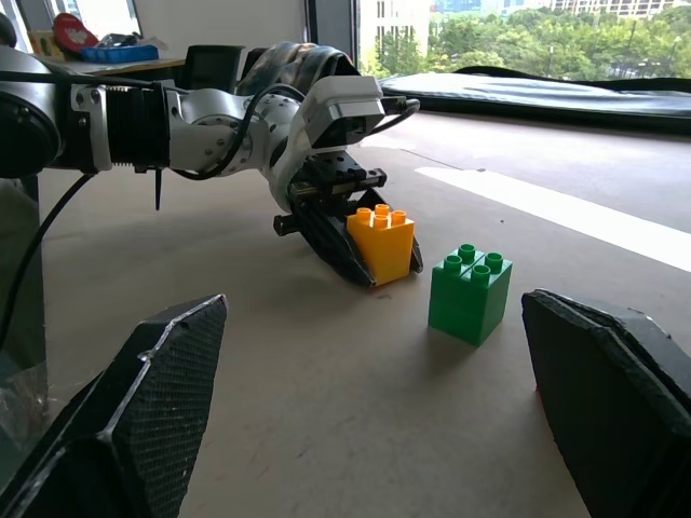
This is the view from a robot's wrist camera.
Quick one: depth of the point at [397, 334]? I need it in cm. 24.1 cm
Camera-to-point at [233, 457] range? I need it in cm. 17.8 cm
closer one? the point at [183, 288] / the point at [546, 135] the point at [183, 288]
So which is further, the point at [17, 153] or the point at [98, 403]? the point at [17, 153]
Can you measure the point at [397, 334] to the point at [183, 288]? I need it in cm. 14.9 cm
